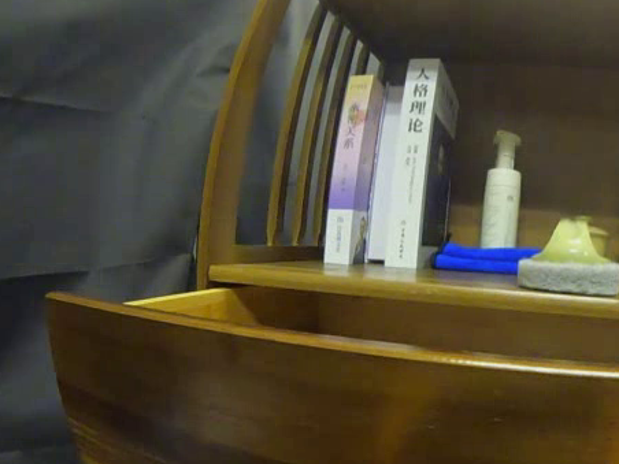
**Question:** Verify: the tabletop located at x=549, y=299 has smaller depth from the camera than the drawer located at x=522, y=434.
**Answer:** No.

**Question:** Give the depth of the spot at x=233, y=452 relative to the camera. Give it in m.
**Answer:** ~0.162 m.

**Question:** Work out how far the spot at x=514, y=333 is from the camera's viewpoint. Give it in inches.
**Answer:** ~12.4 in.

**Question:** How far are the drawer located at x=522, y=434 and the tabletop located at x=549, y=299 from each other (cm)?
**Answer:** ~16.6 cm.

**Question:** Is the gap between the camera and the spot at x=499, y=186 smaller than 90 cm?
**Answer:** Yes.

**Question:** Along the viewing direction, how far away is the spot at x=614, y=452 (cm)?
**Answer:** ~9.7 cm.

